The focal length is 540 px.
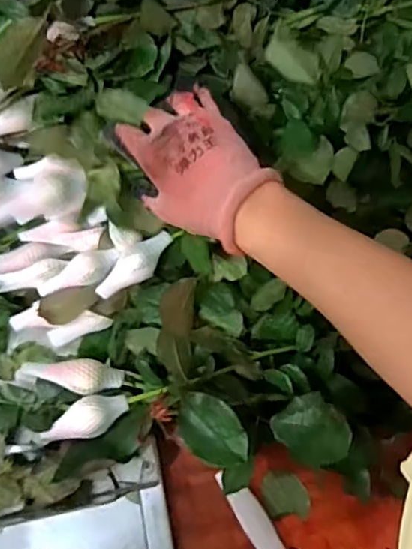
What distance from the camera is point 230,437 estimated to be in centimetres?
44.6

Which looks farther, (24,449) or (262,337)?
(262,337)

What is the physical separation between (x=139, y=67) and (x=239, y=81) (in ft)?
0.305

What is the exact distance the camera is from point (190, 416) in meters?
0.467

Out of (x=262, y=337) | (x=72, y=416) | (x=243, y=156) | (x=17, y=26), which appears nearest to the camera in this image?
(x=243, y=156)

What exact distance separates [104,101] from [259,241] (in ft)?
0.683

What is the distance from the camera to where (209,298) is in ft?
1.706

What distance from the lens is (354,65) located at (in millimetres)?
511

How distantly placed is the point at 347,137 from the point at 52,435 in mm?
375

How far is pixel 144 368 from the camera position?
52.0 cm

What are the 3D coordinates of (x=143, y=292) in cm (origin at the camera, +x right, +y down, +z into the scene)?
(-6.1, 1.7, 53.2)

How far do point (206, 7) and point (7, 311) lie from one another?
35.3 cm

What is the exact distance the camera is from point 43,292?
52.1 cm

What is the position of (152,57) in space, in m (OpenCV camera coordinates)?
(-0.048, -0.197, 0.485)

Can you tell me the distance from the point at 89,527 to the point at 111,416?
0.098 metres

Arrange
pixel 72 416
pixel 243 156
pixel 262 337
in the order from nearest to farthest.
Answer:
pixel 243 156
pixel 72 416
pixel 262 337

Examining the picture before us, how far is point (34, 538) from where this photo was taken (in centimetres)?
48.8

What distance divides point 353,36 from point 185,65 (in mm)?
163

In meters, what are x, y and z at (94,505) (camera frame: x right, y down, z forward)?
(-0.101, 0.208, 0.498)

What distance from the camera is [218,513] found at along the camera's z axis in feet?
1.693

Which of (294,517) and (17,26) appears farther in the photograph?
(294,517)

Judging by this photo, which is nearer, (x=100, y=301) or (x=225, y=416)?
(x=225, y=416)

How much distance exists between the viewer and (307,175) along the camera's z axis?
0.486 metres
